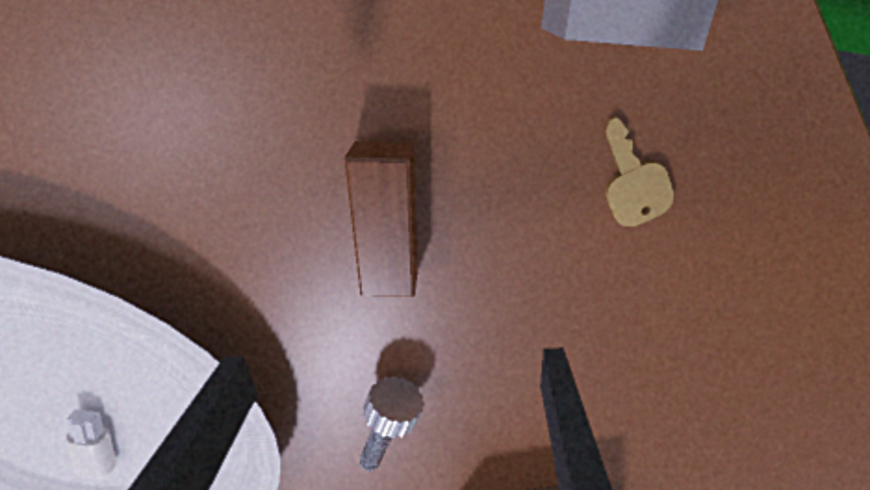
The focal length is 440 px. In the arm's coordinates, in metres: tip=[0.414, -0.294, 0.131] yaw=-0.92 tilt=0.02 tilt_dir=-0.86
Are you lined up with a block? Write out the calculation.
Block: at (383, 218)
Spot straight below the gripper: (417, 236)
Error right in the picture ≈ -0.009 m
Error up in the picture ≈ 0.019 m
Picture right, in the arm's axes = (cos(yaw), sin(yaw)) = (cos(-0.92), sin(-0.92)) = (0.606, -0.796)
Picture up, in the arm's axes = (-sin(yaw), cos(yaw)) = (0.796, 0.606)
Move = error right · picture right + error up · picture up = -0.009 · (0.606, -0.796) + 0.019 · (0.796, 0.606) = (0.010, 0.019) m
Goal = tip + move = (0.414, -0.294) + (0.010, 0.019) = (0.424, -0.275) m
Length of the move = √(0.010² + 0.019²) = 0.021 m
Lined up (within 0.02 m)? 0.021 ≥ 0.02, so no
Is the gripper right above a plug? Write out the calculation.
Plug: at (89, 444)
Spot straight below the gripper: (417, 236)
Error right in the picture ≈ -0.177 m
Error up in the picture ≈ -0.108 m
Picture right, in the arm's axes = (cos(yaw), sin(yaw)) = (cos(-0.92), sin(-0.92)) = (0.606, -0.796)
Picture up, in the arm's axes = (-sin(yaw), cos(yaw)) = (0.796, 0.606)
Move = error right · picture right + error up · picture up = -0.177 · (0.606, -0.796) + (-0.108) · (0.796, 0.606) = (-0.193, 0.075) m
Goal = tip + move = (0.414, -0.294) + (-0.193, 0.075) = (0.221, -0.219) m
Length of the move = √((-0.193)² + 0.075²) = 0.207 m
Lined up (within 0.02 m)? 0.207 ≥ 0.02, so no
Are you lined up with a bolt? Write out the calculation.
Bolt: at (388, 416)
Spot straight below the gripper: (417, 236)
Error right in the picture ≈ -0.019 m
Error up in the picture ≈ -0.082 m
Picture right, in the arm's axes = (cos(yaw), sin(yaw)) = (cos(-0.92), sin(-0.92)) = (0.606, -0.796)
Picture up, in the arm's axes = (-sin(yaw), cos(yaw)) = (0.796, 0.606)
Move = error right · picture right + error up · picture up = -0.019 · (0.606, -0.796) + (-0.082) · (0.796, 0.606) = (-0.077, -0.035) m
Goal = tip + move = (0.414, -0.294) + (-0.077, -0.035) = (0.337, -0.329) m
Length of the move = √((-0.077)² + (-0.035)²) = 0.085 m
Lined up (within 0.02 m)? 0.085 ≥ 0.02, so no
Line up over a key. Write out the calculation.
Key: at (635, 180)
Spot straight below the gripper: (417, 236)
Error right in the picture ≈ 0.089 m
Error up in the picture ≈ 0.024 m
Picture right, in the arm's axes = (cos(yaw), sin(yaw)) = (cos(-0.92), sin(-0.92)) = (0.606, -0.796)
Picture up, in the arm's axes = (-sin(yaw), cos(yaw)) = (0.796, 0.606)
Move = error right · picture right + error up · picture up = 0.089 · (0.606, -0.796) + 0.024 · (0.796, 0.606) = (0.073, -0.056) m
Goal = tip + move = (0.414, -0.294) + (0.073, -0.056) = (0.487, -0.350) m
Length of the move = √(0.073² + (-0.056)²) = 0.092 m
Already lined up (within 0.02 m)? 0.092 ≥ 0.02, so no
